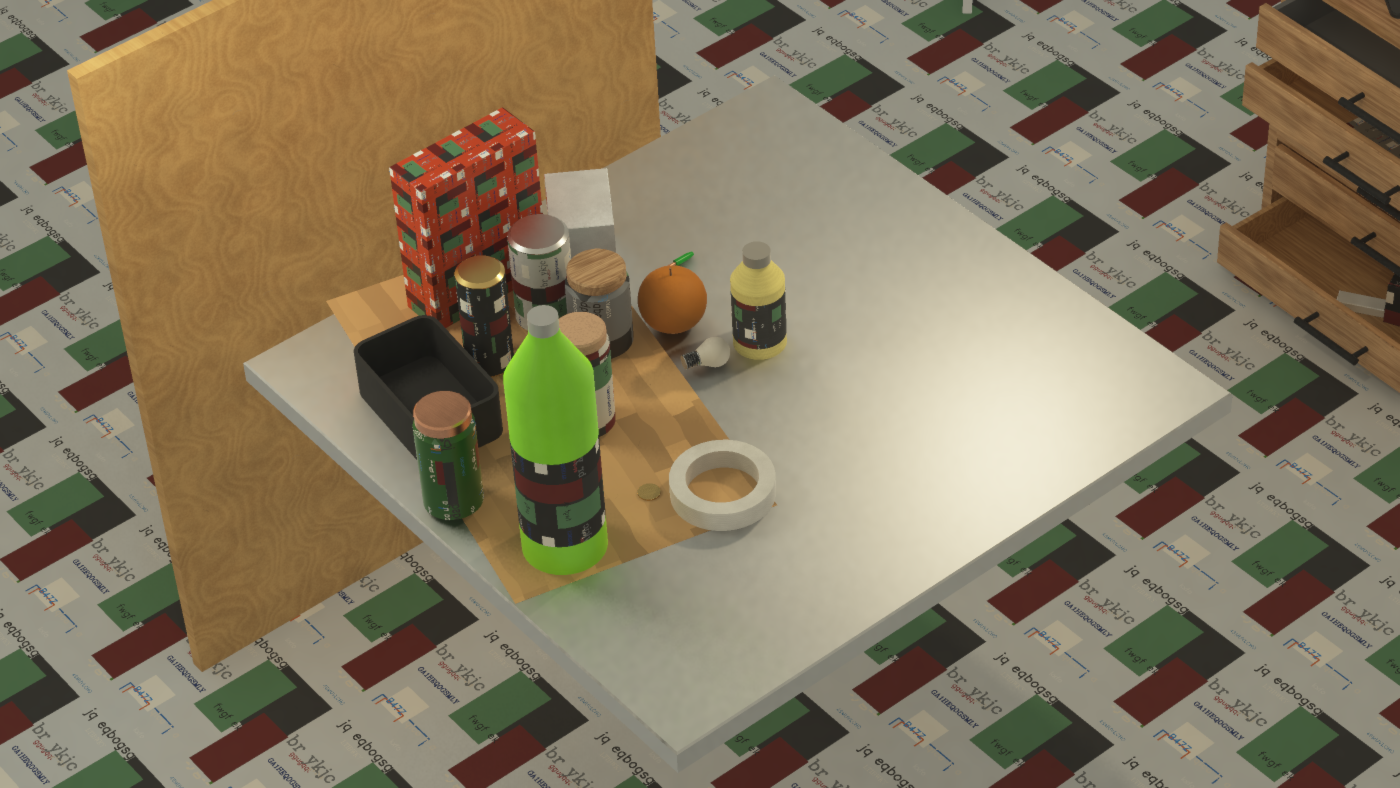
Please tell me the depth of the jar near (447,455) as seen from the camera. I need it in feet. No need to be exact. Answer: about 11ft
Say the depth of the bottle near (555,449). I need it in feet. No need to be exact. Answer: about 11ft
How far does the camera sit from the bin near (421,371) in feet? No need to be exact. Answer: about 12ft
distance camera pixel (499,432)
I need it in feet. No need to be exact. Answer: about 12ft
